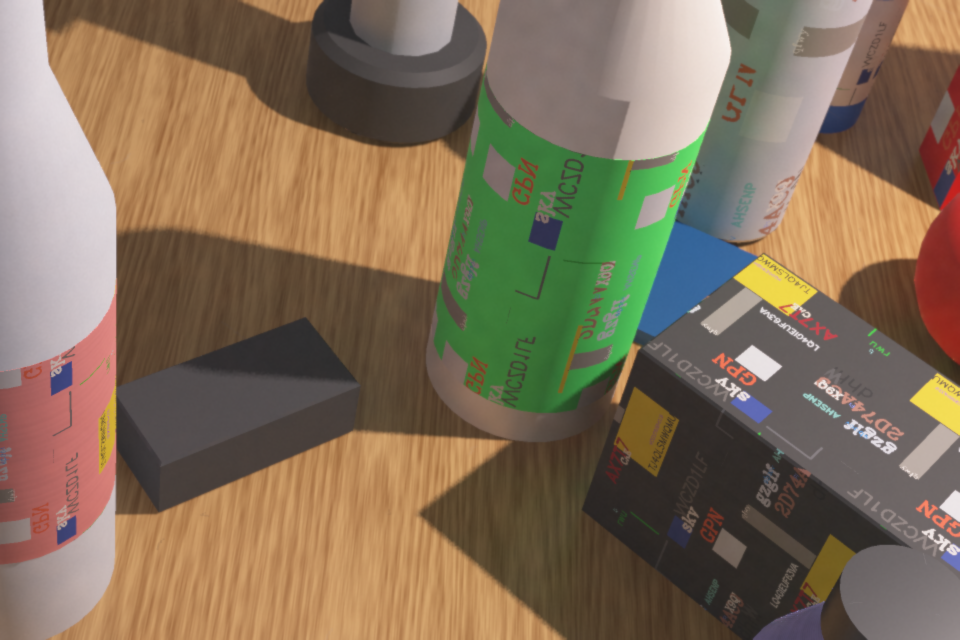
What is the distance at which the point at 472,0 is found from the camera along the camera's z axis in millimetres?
693

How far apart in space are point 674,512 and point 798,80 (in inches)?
6.70

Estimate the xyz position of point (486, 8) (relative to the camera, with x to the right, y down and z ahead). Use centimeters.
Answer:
(0.3, -13.9, 69.0)

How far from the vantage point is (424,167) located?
60.7 cm

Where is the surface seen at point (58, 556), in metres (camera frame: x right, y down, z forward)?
(-0.112, 0.063, 0.413)

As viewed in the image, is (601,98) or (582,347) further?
(582,347)

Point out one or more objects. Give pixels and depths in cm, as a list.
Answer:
- box (233, 412): 47.4 cm

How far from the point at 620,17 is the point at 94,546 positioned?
20.2 cm

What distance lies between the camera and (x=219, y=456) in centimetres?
47.1

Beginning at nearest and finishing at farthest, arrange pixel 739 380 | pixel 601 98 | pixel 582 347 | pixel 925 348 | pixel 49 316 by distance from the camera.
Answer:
pixel 49 316, pixel 601 98, pixel 739 380, pixel 582 347, pixel 925 348

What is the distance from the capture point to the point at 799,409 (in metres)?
0.440

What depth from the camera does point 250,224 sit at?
0.568m

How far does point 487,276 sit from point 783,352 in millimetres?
92

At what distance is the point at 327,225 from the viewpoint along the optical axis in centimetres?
57.5

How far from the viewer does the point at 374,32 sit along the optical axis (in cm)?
59.2

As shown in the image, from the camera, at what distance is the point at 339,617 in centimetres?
45.8

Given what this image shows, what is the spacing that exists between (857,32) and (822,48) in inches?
0.69

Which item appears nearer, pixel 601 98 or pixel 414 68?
pixel 601 98
